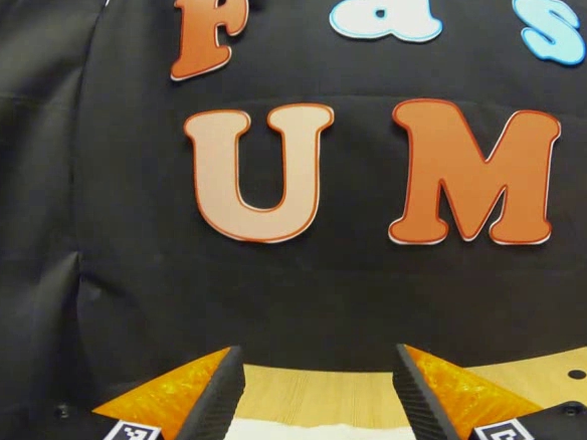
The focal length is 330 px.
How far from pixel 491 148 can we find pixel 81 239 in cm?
95.5

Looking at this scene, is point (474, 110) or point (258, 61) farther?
point (258, 61)

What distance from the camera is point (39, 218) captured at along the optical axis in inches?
22.72

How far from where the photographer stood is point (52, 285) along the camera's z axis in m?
0.574

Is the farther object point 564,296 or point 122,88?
point 122,88

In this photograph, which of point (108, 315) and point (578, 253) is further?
point (108, 315)

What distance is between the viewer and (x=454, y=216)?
0.570 m

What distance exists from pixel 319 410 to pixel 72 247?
0.697m

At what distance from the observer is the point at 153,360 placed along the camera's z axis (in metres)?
0.735

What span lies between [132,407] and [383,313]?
63.1cm

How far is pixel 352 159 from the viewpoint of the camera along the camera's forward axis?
0.607 m

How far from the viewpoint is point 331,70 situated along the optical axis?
590mm

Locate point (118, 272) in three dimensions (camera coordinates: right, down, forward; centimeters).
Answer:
(-42.9, 14.4, 69.2)

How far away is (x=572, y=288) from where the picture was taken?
52.3cm

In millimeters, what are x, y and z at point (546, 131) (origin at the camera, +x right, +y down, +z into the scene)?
(528, -217, 499)

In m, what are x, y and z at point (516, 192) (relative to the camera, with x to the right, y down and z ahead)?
(0.447, -0.064, 0.534)

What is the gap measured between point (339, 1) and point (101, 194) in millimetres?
764

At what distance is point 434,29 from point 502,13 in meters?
0.203

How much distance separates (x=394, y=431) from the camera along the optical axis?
1.429 feet

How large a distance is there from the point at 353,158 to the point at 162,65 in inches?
21.27

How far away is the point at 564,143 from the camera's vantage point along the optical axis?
493 millimetres
